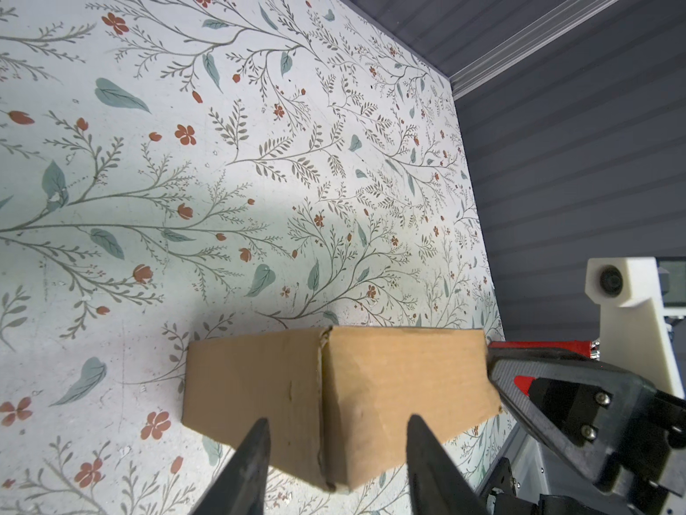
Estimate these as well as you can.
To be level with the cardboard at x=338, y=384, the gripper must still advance 0.015 m.
